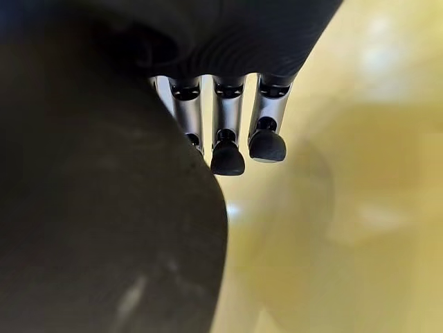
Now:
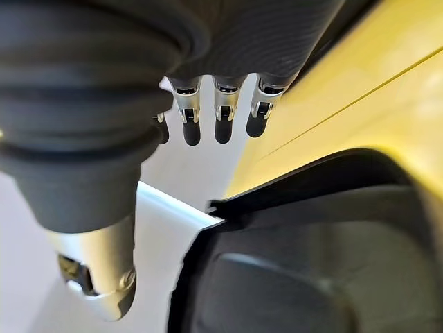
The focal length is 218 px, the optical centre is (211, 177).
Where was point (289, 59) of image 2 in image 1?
on the gripper
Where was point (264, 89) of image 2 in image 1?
on the gripper
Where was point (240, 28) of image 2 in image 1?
on the gripper
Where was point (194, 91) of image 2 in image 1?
on the gripper
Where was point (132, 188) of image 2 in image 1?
on the gripper
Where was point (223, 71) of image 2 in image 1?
on the gripper
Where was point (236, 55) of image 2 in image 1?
on the gripper
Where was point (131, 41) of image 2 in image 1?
on the gripper
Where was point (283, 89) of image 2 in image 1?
on the gripper
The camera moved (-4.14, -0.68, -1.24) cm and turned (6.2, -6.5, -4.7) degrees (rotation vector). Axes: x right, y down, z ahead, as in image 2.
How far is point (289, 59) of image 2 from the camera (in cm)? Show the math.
In image 1: it moves with the camera, so can't triangulate
Depth by eye ≈ 7.5 cm
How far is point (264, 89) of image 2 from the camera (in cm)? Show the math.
In image 1: it moves with the camera, so can't triangulate
Depth by eye ≈ 12.9 cm
